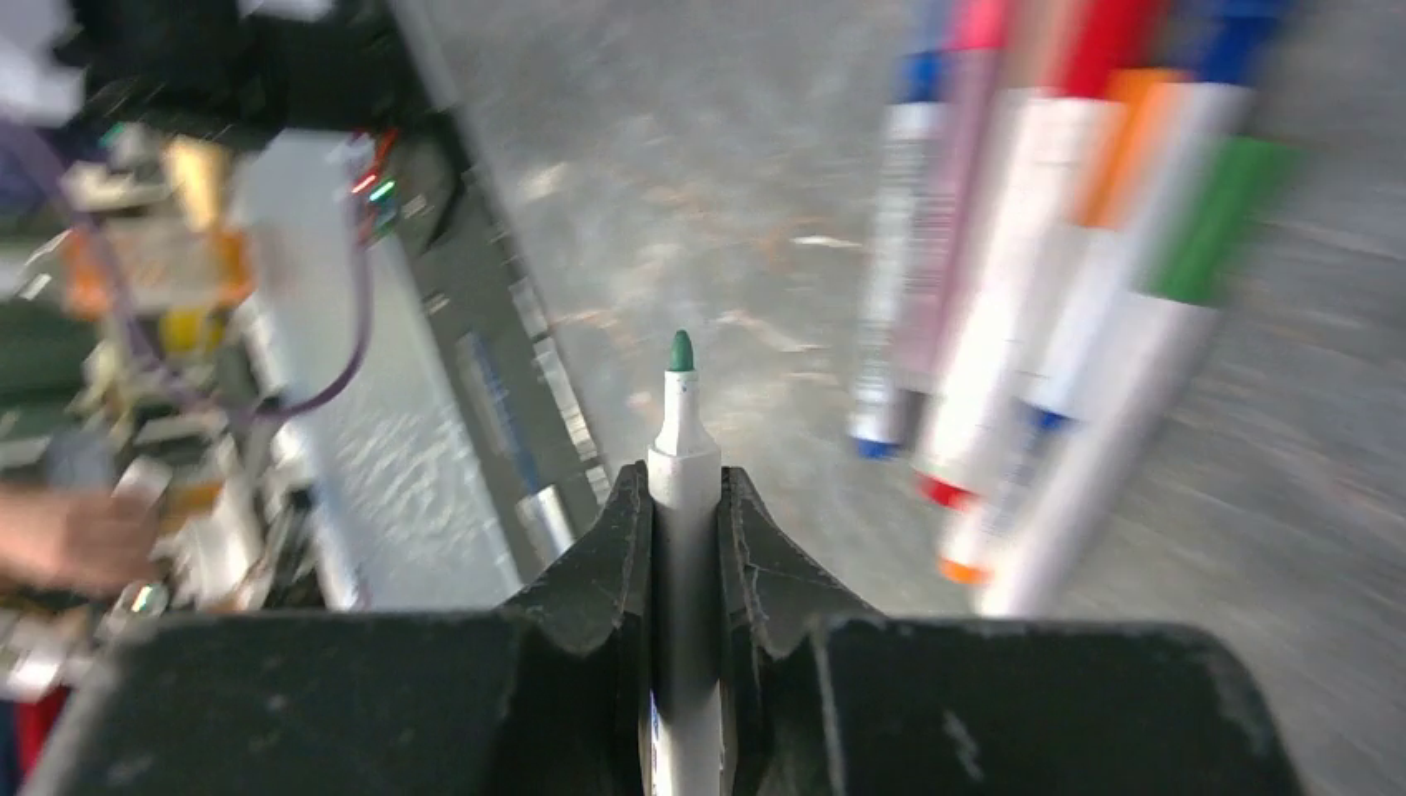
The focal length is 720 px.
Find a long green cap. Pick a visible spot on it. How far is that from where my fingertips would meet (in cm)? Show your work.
Where the fingertips would meet: at (691, 481), depth ≈ 15.0 cm
Long green cap: at (1252, 161), depth ≈ 12.7 cm
Ahead = object depth - fingertip depth = 12.7 - 15.0 = -2.3 cm
Right of the fingertips ≈ 10.0 cm
Down from the fingertips ≈ -5.9 cm
Total distance = sqrt(ahead^2 + right^2 + down^2) = sqrt((-2.3)^2 + 10.0^2 + (-5.9)^2) = 11.8 cm
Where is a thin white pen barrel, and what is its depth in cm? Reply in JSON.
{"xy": [1164, 327], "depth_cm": 14.1}
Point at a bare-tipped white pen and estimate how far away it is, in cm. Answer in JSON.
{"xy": [685, 456], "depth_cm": 11.9}
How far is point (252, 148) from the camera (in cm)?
35.8
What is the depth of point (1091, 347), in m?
0.148
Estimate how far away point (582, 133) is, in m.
0.288
